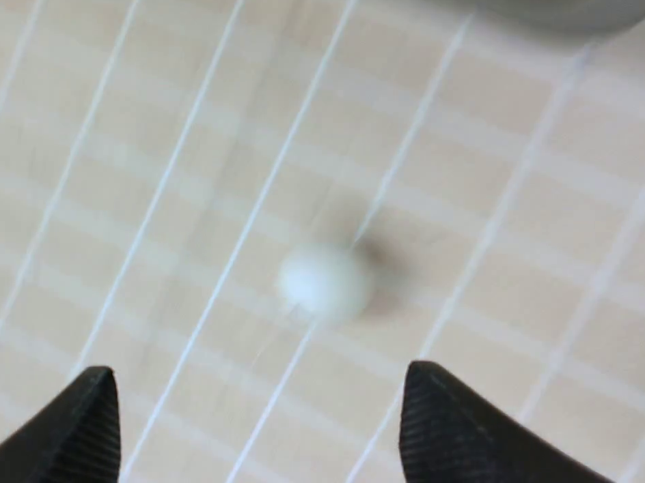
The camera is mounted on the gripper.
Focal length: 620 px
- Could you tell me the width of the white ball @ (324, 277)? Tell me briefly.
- Probably around 4.3 cm.
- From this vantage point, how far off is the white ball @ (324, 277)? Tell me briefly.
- The depth is 28.1 cm.
